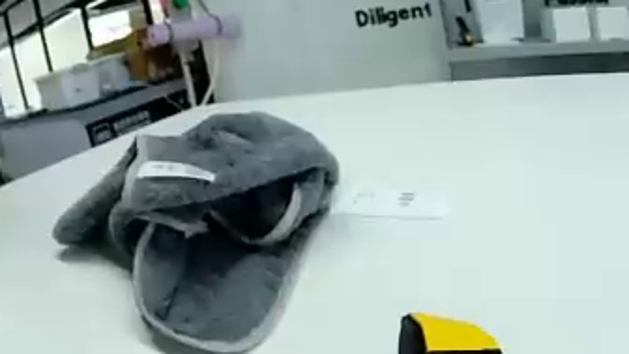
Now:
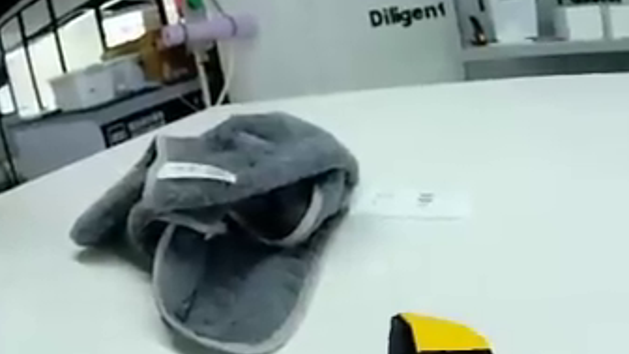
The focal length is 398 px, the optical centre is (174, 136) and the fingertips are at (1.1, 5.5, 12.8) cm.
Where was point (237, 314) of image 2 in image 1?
[216, 311]
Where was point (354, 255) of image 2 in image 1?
[334, 253]
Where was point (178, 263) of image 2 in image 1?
[159, 261]
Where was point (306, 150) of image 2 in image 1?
[285, 150]
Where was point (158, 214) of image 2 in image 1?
[138, 213]
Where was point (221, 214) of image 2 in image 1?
[202, 213]
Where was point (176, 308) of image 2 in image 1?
[156, 306]
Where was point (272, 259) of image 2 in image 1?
[252, 257]
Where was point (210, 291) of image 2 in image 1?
[190, 288]
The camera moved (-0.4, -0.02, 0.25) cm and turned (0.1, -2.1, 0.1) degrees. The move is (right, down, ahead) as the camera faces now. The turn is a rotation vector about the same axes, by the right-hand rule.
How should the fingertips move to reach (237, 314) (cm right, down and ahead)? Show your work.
In image 1: (216, 311)
Lens distortion: too large to triangulate
Estimated depth ~ 22.7 cm
Right of the camera ~ 3.9 cm
Down from the camera ~ 11.0 cm
From the fingertips = (right, down, depth) - fingertips = (3.9, 11.0, 22.7) - (1.1, 5.5, 12.8) = (2.8, 5.5, 9.9) cm
Between the fingers? no
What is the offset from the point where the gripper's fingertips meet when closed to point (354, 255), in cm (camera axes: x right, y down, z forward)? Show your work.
In image 1: (334, 253)
Lens distortion: too large to triangulate
Estimated depth ~ 26.3 cm
Right of the camera ~ 13.3 cm
Down from the camera ~ 8.8 cm
From the fingertips = (right, down, depth) - fingertips = (13.3, 8.8, 26.3) - (1.1, 5.5, 12.8) = (12.2, 3.3, 13.5) cm
Between the fingers? no
